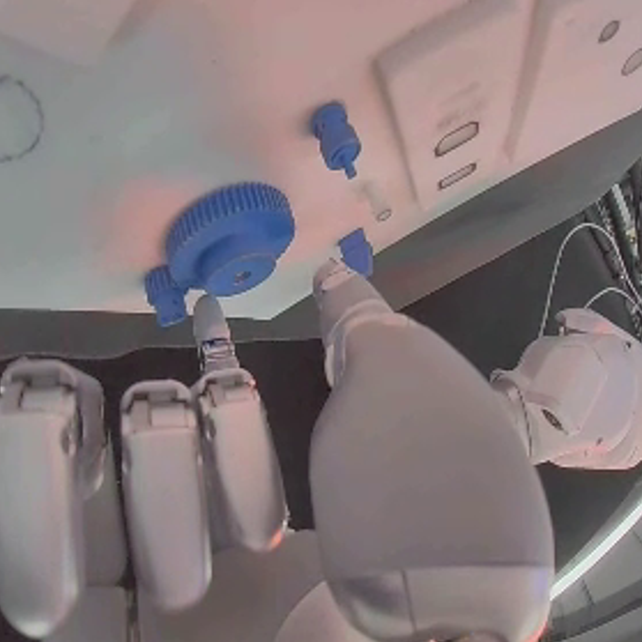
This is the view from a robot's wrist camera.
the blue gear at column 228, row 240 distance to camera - 12.2 cm
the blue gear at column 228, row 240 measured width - 5.6 cm
